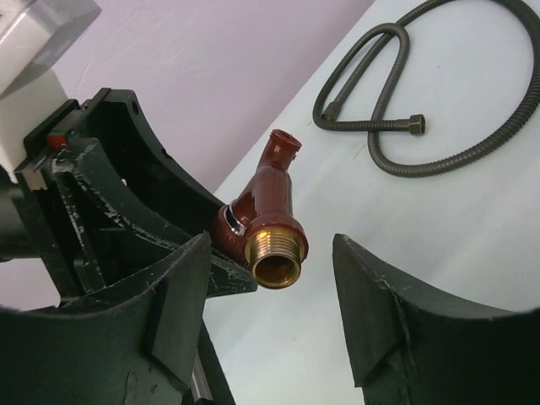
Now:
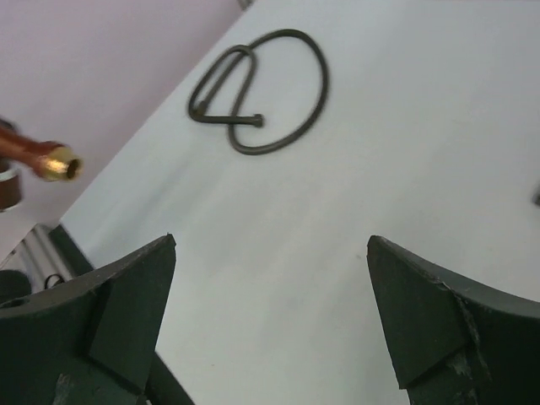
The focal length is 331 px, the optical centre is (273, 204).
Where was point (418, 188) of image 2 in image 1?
out of view
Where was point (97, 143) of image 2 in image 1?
[214, 156]
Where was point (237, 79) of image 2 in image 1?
[381, 70]
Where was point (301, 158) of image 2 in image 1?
[500, 186]
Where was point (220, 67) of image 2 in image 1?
[358, 57]
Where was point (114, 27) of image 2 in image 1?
[235, 24]
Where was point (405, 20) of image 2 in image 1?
out of view
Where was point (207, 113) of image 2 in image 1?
[340, 118]
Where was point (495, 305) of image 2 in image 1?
on the gripper
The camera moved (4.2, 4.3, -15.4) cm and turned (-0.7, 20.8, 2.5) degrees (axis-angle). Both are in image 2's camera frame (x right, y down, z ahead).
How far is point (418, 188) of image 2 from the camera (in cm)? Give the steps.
In image 1: out of view, so can't triangulate
Depth ≈ 39.3 cm
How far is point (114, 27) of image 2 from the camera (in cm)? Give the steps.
In image 1: (235, 24)
Lens distortion: small
With the camera's turn undone = (235, 24) rotated by (0.7, -20.8, -2.5) degrees = (91, 1)
Disparity in y = 1 - 27 = -26 px
Pixels from centre = 1 - 204 = -203 px
Depth = (focal length · move down - pixels from centre · move ahead) / disparity = (331 · 4.3 - (-203) · (-15.4)) / (-26) = (1423.3 - 3126.2) / (-26) = -1702.9 / (-26) = 65.5 cm
